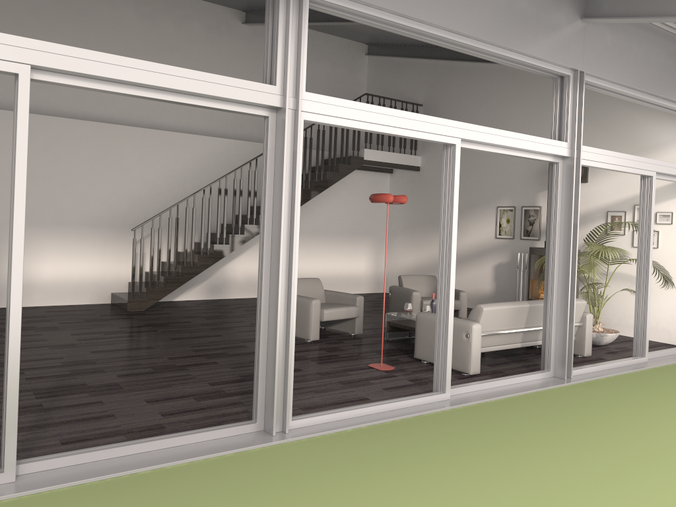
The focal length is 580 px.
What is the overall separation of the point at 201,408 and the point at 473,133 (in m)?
3.15

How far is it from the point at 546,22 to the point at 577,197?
67.3 inches

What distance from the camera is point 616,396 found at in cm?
531

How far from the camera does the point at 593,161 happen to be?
6.03 metres

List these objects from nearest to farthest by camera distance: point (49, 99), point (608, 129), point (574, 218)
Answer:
1. point (574, 218)
2. point (608, 129)
3. point (49, 99)

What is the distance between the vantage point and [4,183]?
889cm

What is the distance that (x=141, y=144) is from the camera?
1004 centimetres

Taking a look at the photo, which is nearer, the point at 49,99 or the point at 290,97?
the point at 290,97

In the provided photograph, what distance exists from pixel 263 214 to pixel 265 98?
2.55 feet

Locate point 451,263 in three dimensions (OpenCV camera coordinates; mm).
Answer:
(953, 270, 4897)

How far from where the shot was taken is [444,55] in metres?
11.9

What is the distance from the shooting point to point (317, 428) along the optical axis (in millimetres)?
4086

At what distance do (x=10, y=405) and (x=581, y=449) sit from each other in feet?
11.5

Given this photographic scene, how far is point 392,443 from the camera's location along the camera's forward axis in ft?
12.8

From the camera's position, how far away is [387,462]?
360 cm

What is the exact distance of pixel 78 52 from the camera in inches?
126

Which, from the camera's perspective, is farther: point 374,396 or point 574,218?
point 574,218

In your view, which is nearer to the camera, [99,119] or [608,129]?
[608,129]

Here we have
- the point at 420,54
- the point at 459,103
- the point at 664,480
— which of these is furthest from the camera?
the point at 420,54

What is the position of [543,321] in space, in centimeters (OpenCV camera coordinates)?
(211, 92, 599)

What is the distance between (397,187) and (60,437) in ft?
32.7

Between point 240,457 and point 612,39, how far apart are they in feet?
17.8

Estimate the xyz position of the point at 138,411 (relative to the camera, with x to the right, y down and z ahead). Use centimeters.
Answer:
(-149, 135, 436)
